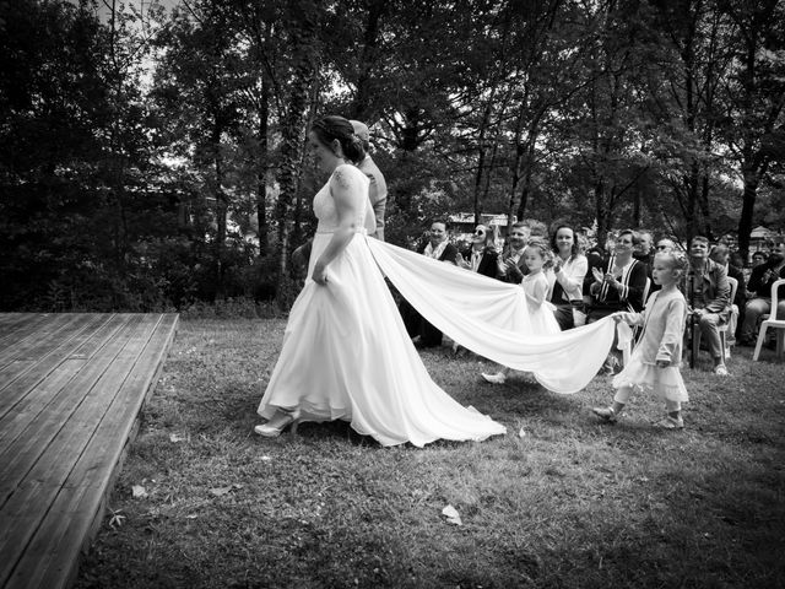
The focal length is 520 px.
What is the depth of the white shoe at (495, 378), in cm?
579.1
